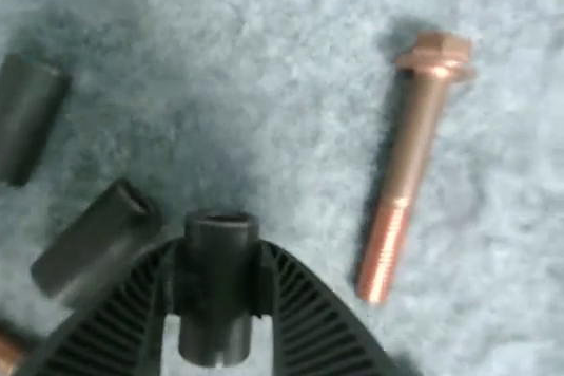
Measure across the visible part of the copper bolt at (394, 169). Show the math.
Physical size ≈ 6.6 cm
Edges: (356, 269), (447, 33)
Size in pixels = √((447 - 356)² + (269 - 33)²) = 253 px
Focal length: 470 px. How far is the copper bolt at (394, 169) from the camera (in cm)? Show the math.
Distance from the camera = focal length × physical size / size in pixels = 470 × 6.6 / 253 = 12.3 cm
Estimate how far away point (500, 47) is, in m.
0.131
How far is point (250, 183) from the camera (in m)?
0.133
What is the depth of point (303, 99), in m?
0.133
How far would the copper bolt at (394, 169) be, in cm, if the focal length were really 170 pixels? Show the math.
Distance from the camera = focal length × physical size / size in pixels = 170 × 6.6 / 253 = 4.4 cm
